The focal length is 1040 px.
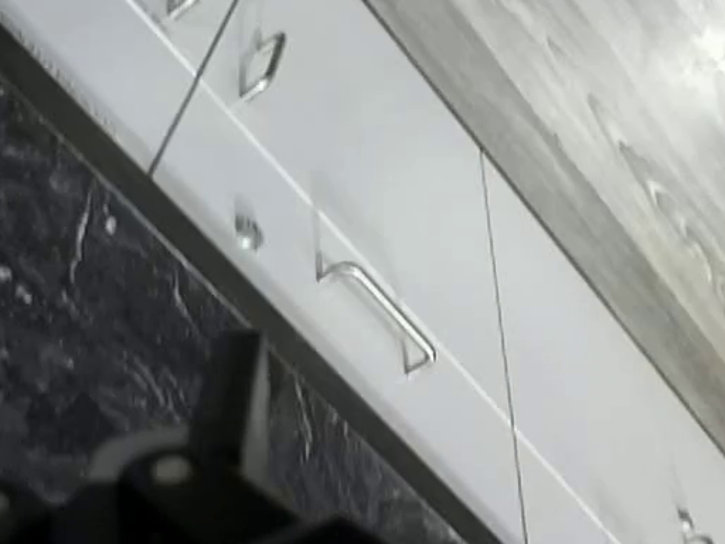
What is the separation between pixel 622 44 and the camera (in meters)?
1.220

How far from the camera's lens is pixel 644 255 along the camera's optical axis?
1.379m

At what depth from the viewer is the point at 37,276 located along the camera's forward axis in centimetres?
60.9

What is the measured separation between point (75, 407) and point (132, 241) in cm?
10.9

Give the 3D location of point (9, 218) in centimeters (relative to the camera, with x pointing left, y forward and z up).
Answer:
(20.5, 59.9, 3.1)

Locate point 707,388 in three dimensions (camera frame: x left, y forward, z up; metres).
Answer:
(-0.493, 1.500, -0.167)

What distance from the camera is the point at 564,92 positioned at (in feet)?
4.116

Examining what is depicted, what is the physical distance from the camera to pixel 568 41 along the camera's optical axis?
122.1cm

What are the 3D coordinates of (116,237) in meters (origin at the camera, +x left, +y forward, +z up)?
(0.149, 0.628, 0.021)

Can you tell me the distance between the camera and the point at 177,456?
11.7 centimetres

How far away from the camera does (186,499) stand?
110 mm

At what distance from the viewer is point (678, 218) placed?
1348mm

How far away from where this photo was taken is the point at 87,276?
0.622 m
